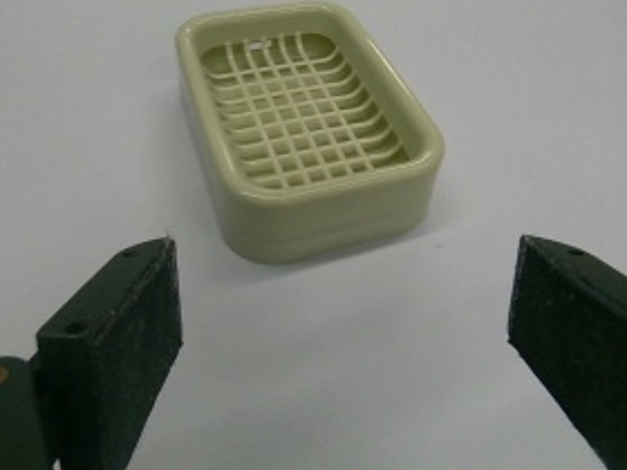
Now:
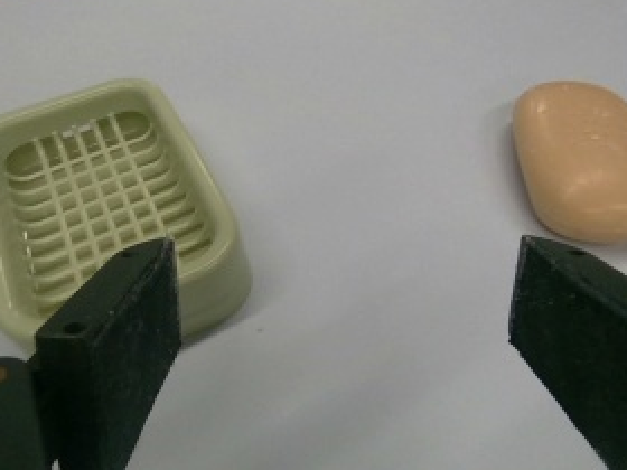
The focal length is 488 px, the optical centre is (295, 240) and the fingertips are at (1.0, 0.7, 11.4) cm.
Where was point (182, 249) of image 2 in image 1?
[375, 159]
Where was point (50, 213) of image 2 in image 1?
[245, 109]
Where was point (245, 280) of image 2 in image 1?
[426, 200]
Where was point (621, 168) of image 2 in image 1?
out of view
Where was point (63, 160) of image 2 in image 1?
[252, 67]
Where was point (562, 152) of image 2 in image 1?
out of view
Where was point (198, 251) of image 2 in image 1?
[393, 161]
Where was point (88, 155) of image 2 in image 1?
[275, 66]
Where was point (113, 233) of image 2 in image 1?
[306, 136]
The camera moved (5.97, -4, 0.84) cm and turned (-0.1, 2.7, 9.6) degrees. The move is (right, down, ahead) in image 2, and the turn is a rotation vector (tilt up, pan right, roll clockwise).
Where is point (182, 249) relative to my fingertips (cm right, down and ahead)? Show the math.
Same point in image 1: (375, 159)
Lens distortion: small
Without the rotation = (375, 159) rotated by (0.1, -2.7, -9.6) degrees = (337, 148)
Parallax in x = 337 - 182 = 155 px
Pixels from centre = 337 - 295 = 42 px
Depth = (focal length × move right - pixels from centre × move ahead) / parallax = (488 × 5.97 - 42 × 0.84) / 155 = (2913.36 - 35.28) / 155 = 2878.08 / 155 = 18.6 cm
Right of the camera = (x - centre x) × depth / focal length = (182 - 295) × 18.6 / 488 = -4.3 cm
Down from the camera = (y - centre y) × depth / focal length = (249 - 240) × 18.6 / 488 = 0.3 cm
From the fingertips = (right, down, depth) - fingertips = (-4.3, 0.3, 18.6) - (1.0, 0.7, 11.4) = (-5.3, -0.4, 7.2) cm
Between the fingers? no
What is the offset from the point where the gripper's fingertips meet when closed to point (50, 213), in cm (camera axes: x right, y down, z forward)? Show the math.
Same point in image 1: (245, 109)
Lens distortion: small
Without the rotation = (245, 109) rotated by (0.1, -2.7, -9.6) degrees = (200, 119)
Parallax in x = 200 - 50 = 150 px
Pixels from centre = 200 - 295 = -95 px
Depth = (focal length × move right - pixels from centre × move ahead) / parallax = (488 × 5.97 - (-95) × 0.84) / 150 = (2913.36 - (-79.8)) / 150 = 2993.16 / 150 = 20.0 cm
Right of the camera = (x - centre x) × depth / focal length = (50 - 295) × 20.0 / 488 = -10.0 cm
Down from the camera = (y - centre y) × depth / focal length = (213 - 240) × 20.0 / 488 = -1.1 cm
From the fingertips = (right, down, depth) - fingertips = (-10.0, -1.1, 20.0) - (1.0, 0.7, 11.4) = (-11.0, -1.8, 8.6) cm
Between the fingers? no
